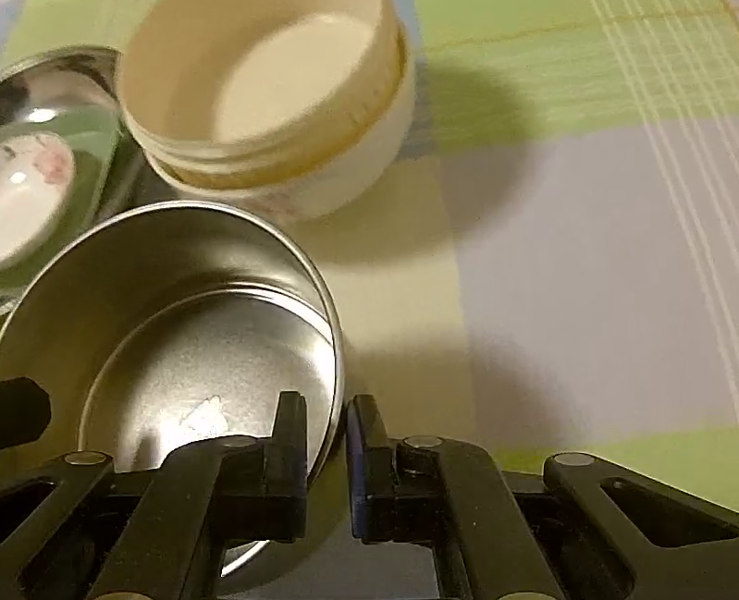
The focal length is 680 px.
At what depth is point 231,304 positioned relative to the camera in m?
0.20

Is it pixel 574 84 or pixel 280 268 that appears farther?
pixel 574 84

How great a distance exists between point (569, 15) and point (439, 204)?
0.471ft

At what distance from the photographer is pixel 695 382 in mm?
241

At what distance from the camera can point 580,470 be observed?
3.64 inches

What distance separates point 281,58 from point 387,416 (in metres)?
0.18

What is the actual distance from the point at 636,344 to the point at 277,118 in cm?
19.4

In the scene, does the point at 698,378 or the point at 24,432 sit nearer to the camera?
the point at 24,432

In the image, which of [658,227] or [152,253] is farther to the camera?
[658,227]

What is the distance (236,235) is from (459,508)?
0.12m

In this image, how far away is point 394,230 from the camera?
0.31 meters

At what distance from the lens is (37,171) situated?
39.2 cm

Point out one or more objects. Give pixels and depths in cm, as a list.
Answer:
- steel bowl (141, 290): 20.0 cm

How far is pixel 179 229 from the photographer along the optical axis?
188 mm

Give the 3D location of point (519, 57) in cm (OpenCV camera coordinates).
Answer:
(8.0, -12.6, 34.2)

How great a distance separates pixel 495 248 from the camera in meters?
0.29

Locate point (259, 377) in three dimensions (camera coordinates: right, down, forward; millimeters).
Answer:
(-31, 22, 194)

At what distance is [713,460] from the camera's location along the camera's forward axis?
0.23 meters
